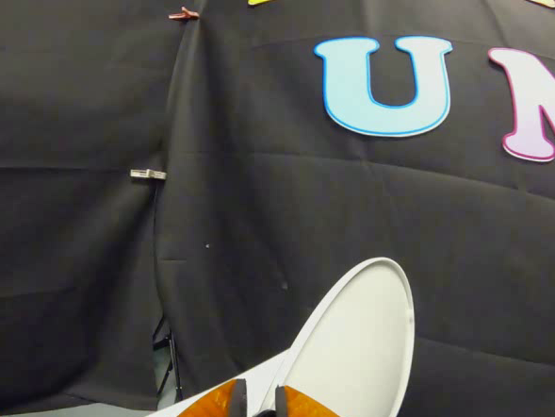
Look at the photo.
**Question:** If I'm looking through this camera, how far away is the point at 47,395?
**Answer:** ~0.761 metres

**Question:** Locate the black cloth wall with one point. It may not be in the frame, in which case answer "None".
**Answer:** 29,241

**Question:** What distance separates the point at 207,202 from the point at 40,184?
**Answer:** ~0.555 metres

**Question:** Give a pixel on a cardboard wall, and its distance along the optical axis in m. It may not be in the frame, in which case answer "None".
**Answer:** None

